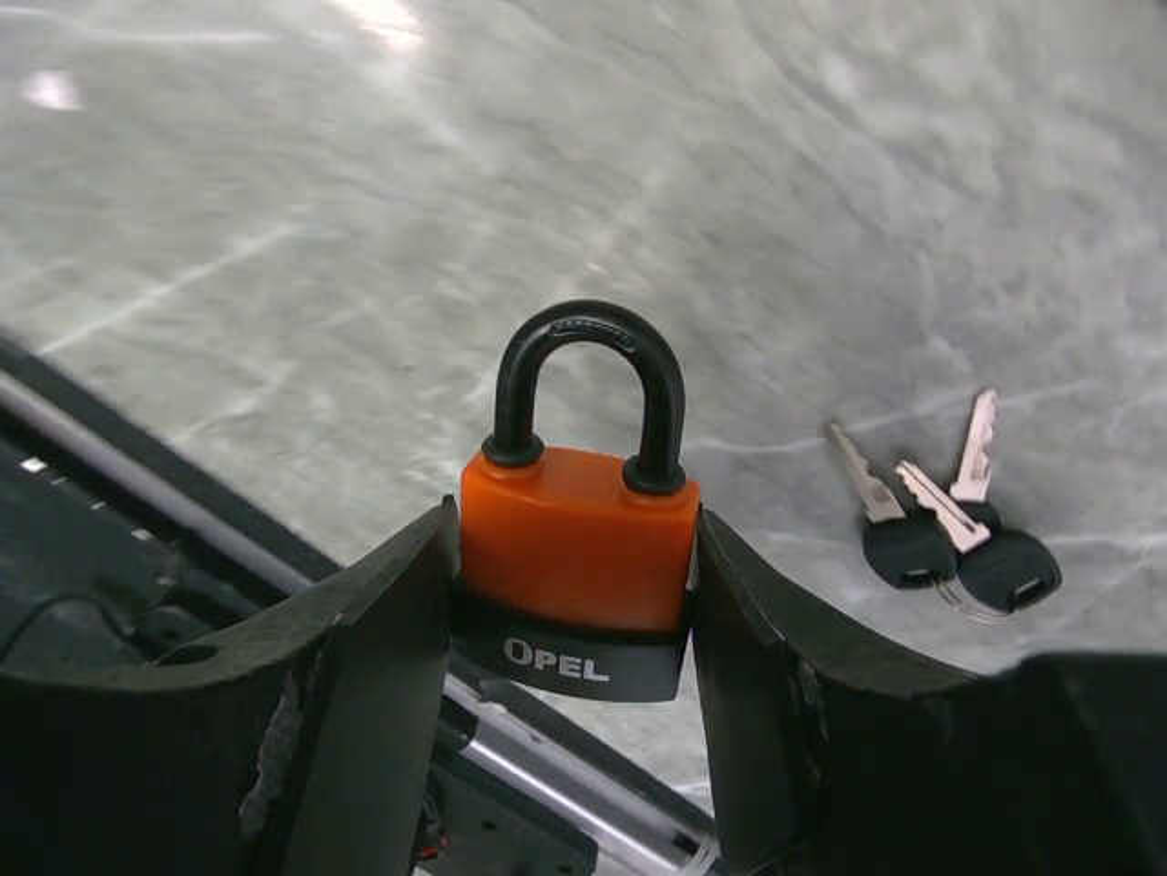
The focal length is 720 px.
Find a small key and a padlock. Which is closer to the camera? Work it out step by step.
Small key: pixel (908, 555), depth ≈ 18.9 cm
Padlock: pixel (577, 537), depth ≈ 12.0 cm
Depths: 12.0 < 18.9
Closer to the camera: padlock
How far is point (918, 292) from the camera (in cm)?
16.0
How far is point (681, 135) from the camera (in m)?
0.149
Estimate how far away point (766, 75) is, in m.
0.141
